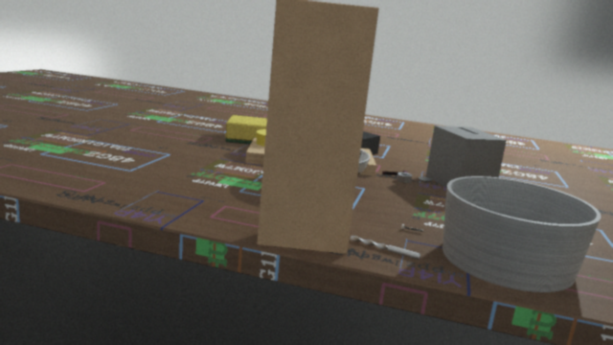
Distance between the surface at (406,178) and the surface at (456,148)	8.0 cm
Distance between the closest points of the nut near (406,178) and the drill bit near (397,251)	23.5 cm
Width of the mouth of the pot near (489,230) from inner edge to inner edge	12.9 cm
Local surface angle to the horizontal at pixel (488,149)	90 deg
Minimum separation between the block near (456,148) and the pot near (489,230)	14.0 cm
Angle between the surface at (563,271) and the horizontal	84 deg
